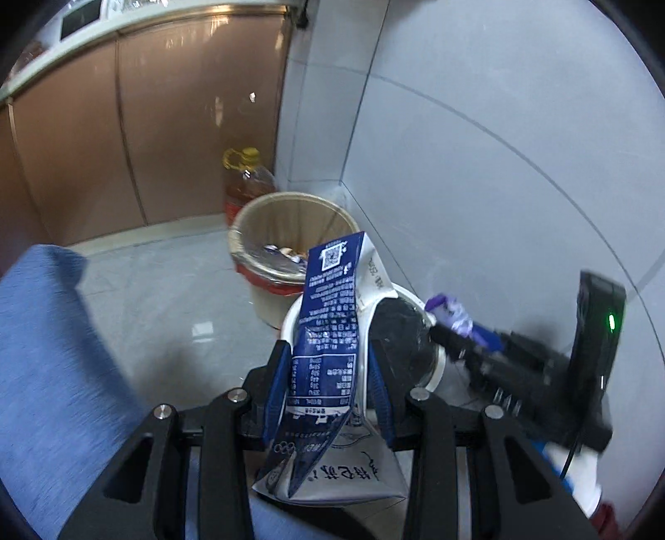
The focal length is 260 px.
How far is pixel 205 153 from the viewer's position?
1.976ft

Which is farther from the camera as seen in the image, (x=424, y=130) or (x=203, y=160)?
(x=203, y=160)

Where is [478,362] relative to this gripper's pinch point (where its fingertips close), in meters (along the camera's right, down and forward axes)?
(0.106, 0.023, 0.021)

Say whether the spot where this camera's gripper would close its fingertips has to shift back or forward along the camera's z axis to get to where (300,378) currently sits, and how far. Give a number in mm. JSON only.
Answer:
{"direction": "back", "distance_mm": 24}

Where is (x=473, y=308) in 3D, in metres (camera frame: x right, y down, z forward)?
(0.208, 0.042, 0.326)

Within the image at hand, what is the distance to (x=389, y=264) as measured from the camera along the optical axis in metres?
0.516

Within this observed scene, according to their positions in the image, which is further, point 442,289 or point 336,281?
point 442,289

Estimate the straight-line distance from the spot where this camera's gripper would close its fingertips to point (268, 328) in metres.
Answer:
0.576

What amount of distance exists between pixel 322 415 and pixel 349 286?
0.061 m

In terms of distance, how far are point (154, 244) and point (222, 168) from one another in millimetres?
390

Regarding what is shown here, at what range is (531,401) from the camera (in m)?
0.112

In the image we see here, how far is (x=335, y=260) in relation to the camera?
13.6 cm

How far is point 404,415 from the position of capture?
70mm

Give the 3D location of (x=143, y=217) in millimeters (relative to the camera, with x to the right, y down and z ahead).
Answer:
(-624, -210, 672)

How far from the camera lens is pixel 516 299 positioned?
0.830ft

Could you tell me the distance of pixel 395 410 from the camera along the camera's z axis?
0.071 metres

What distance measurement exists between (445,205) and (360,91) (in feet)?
1.109

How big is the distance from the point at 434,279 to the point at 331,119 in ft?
1.334

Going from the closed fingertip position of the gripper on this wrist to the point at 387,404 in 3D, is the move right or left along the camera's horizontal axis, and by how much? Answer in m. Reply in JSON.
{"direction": "right", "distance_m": 0.019}

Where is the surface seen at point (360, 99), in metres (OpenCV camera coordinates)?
(0.070, -0.404, 0.465)

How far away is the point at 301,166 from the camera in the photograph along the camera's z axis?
578 mm

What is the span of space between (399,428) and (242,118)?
2.418 feet

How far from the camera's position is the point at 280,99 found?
0.555 meters

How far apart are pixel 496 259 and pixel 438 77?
0.284 meters

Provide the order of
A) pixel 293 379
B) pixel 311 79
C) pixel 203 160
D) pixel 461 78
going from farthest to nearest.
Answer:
pixel 203 160 → pixel 311 79 → pixel 461 78 → pixel 293 379

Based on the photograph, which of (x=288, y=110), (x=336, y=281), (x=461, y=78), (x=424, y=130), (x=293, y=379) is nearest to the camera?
(x=293, y=379)

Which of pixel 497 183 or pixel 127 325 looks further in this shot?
pixel 127 325
